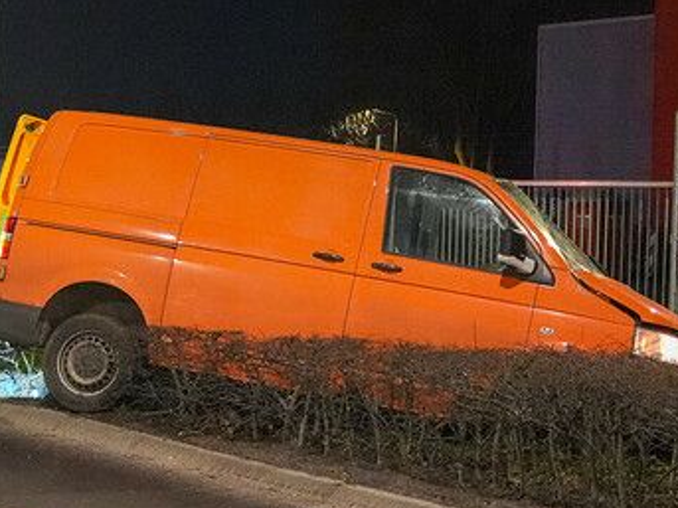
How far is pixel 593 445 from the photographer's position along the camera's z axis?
21.4 feet

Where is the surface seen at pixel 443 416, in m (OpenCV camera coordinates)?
(0.58, 0.90, 7.12)

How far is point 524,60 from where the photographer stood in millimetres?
43720

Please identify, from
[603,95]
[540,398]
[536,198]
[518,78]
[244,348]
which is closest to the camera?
[540,398]

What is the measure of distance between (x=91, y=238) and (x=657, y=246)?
27.0ft

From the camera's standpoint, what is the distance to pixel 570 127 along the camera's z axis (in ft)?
87.3

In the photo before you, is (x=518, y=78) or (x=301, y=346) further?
(x=518, y=78)

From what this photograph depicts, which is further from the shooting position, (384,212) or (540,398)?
(384,212)

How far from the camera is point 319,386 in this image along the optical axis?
7510 mm

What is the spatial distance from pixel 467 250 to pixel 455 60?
118ft

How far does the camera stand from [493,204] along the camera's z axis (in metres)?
8.24

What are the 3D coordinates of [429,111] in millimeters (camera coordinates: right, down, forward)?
(3208, -5068, 44712)

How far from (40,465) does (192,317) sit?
152 centimetres

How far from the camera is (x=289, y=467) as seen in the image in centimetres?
738

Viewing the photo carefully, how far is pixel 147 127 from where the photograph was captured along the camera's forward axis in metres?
8.82

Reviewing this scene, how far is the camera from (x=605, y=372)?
6565 millimetres

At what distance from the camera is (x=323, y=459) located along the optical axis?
296 inches

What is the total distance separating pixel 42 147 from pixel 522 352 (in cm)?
388

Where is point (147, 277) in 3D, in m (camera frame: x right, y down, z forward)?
(-1.32, 0.16, 8.51)

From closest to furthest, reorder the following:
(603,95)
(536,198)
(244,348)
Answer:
1. (244,348)
2. (536,198)
3. (603,95)

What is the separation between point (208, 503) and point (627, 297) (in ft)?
9.97

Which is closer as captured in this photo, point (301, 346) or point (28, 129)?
point (301, 346)

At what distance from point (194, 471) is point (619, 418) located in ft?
8.40
